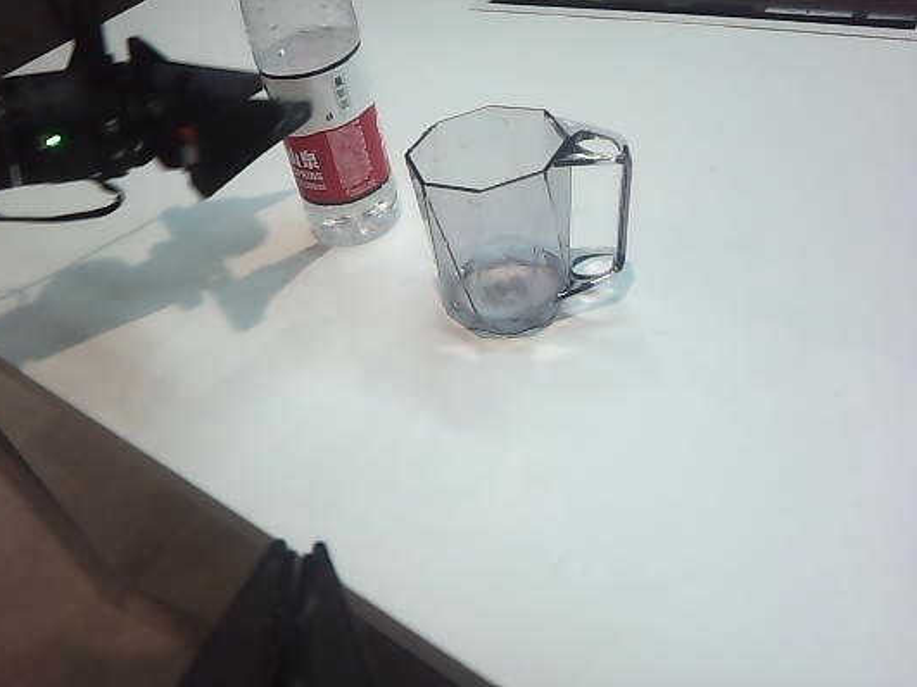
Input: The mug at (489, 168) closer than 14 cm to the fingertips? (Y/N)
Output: N.
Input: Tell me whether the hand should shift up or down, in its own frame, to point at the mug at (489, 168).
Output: Down.
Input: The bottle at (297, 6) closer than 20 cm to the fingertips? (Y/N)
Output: N.
